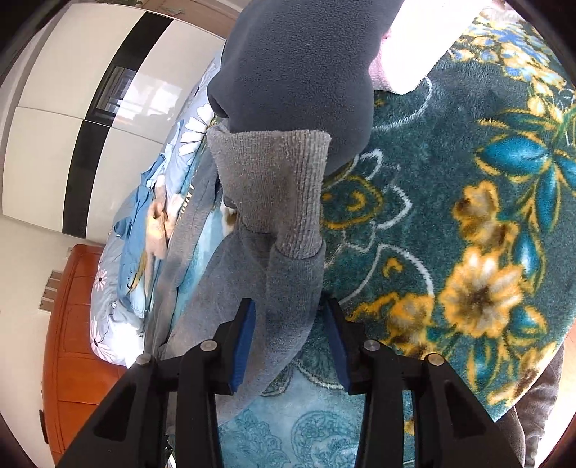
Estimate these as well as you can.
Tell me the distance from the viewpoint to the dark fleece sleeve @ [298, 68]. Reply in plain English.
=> The depth at the dark fleece sleeve @ [298, 68] is 7.2 cm.
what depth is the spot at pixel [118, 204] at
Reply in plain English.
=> The distance from the camera to the spot at pixel [118, 204] comes out to 150.3 cm.
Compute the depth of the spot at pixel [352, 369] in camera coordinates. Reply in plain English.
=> The spot at pixel [352, 369] has a depth from the camera of 7.0 cm.
